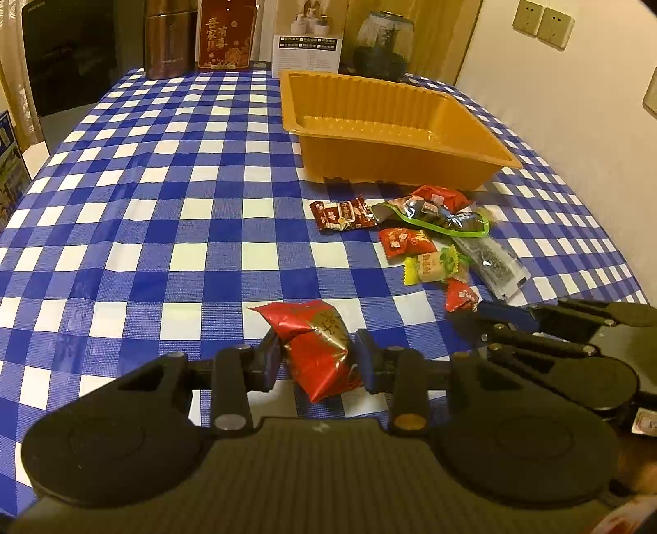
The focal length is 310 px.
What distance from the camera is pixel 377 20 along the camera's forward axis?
0.481 m

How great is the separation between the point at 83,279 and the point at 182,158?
6.87 inches

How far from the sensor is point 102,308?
172mm

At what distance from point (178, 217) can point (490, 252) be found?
0.893 feet

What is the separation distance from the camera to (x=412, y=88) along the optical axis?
39.8 centimetres

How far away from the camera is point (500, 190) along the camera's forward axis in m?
0.363

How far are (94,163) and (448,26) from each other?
0.836 metres

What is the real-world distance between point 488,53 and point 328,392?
855mm

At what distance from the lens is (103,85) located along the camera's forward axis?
22.20 inches

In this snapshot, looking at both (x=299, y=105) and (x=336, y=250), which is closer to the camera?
(x=336, y=250)

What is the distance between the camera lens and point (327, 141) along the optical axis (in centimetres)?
25.8

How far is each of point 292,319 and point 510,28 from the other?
2.692ft

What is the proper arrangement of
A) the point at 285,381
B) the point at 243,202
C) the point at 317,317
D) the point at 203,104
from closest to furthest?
1. the point at 317,317
2. the point at 285,381
3. the point at 243,202
4. the point at 203,104

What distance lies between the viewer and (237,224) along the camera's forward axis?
0.247 metres

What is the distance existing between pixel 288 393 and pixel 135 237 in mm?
173

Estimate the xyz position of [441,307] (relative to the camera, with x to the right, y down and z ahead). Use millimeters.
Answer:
(93, 37, 221)

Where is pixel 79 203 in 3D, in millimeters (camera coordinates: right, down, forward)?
(-240, -56, 231)

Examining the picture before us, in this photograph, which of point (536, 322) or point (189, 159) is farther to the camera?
point (189, 159)

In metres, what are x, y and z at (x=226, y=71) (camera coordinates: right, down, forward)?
(-0.190, -0.381, 0.515)

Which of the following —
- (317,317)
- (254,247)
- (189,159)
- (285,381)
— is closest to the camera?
(317,317)

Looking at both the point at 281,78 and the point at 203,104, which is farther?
the point at 203,104

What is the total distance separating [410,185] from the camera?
32.2 centimetres

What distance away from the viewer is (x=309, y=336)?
138 millimetres
